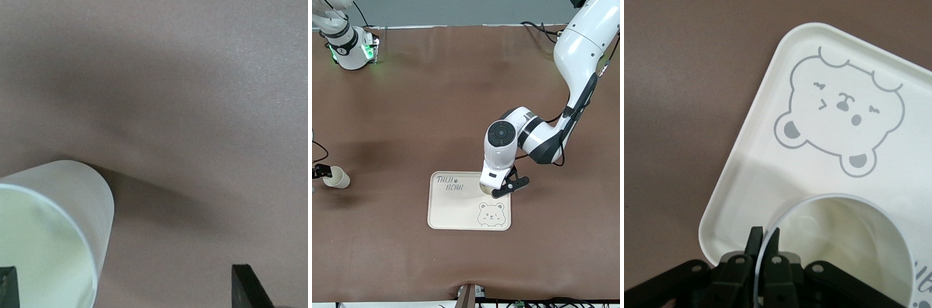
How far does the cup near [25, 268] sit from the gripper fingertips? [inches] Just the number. 2.5
